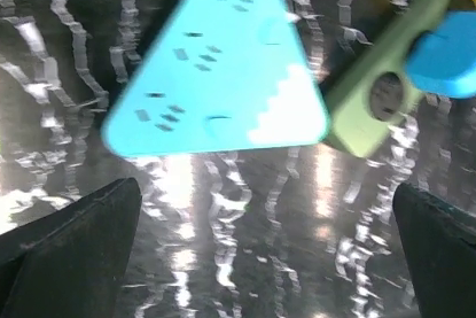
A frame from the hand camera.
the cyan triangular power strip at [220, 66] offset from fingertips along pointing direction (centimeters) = 12.1
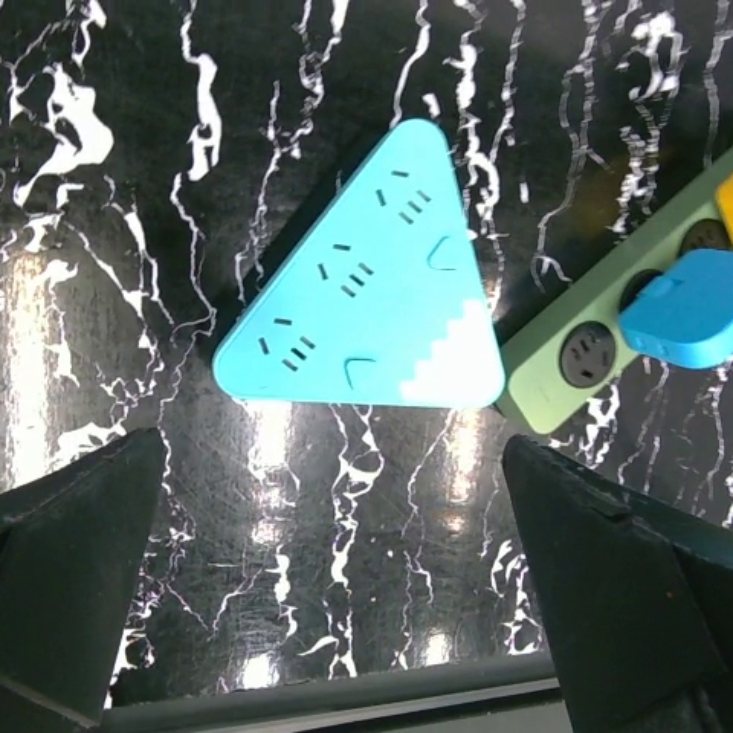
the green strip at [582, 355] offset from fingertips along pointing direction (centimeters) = 13.0
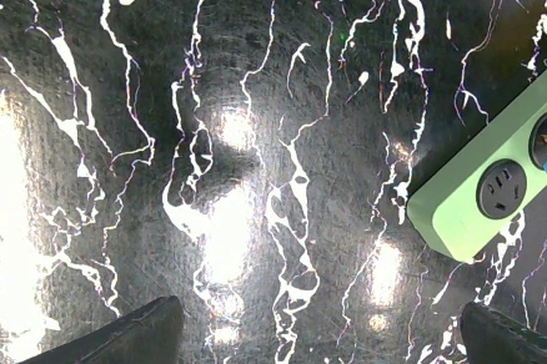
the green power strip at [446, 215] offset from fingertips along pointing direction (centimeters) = 11.6
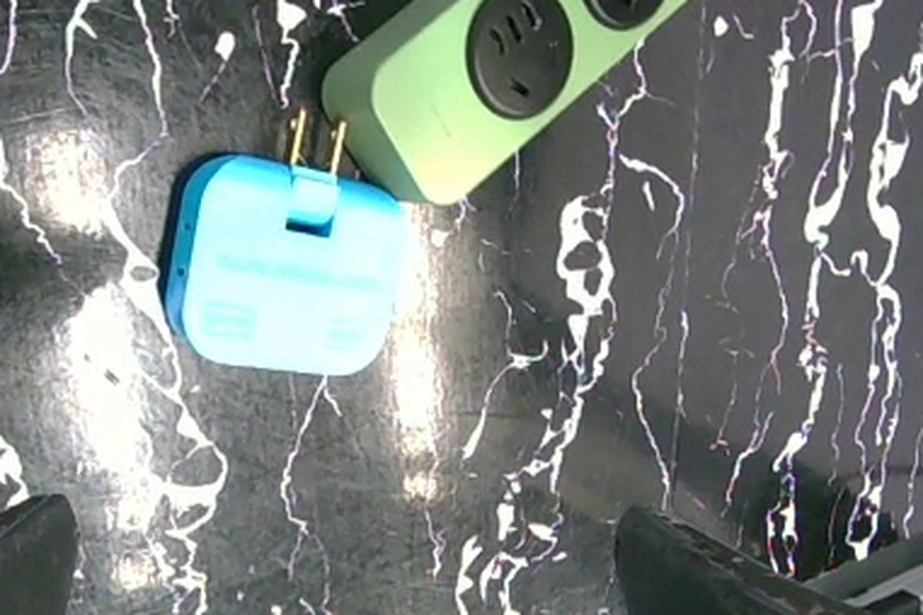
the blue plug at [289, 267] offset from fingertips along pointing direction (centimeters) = 11.7
